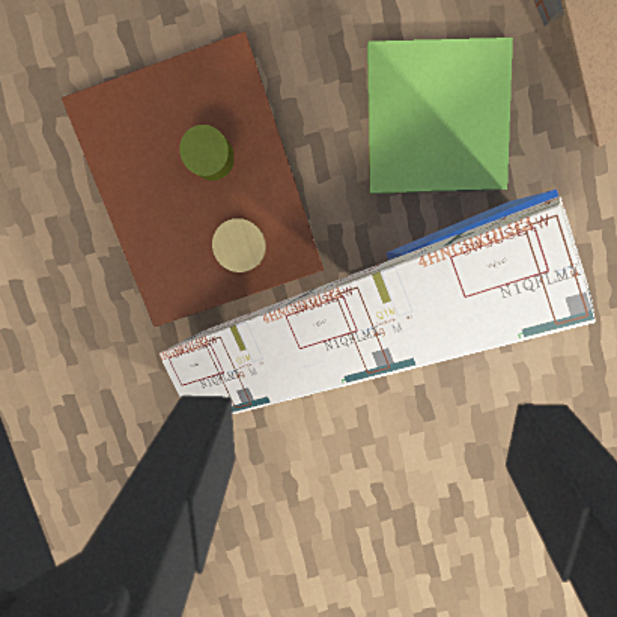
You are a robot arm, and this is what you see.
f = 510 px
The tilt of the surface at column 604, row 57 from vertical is 75 deg.
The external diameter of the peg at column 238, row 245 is 3cm.
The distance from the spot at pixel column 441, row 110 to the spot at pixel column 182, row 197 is 17cm.
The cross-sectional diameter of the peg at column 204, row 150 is 3cm.
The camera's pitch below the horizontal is 83 deg.
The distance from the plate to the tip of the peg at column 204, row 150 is 2cm.
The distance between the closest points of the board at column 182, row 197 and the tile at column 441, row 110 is 4cm.
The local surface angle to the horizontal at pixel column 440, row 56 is 0 deg.
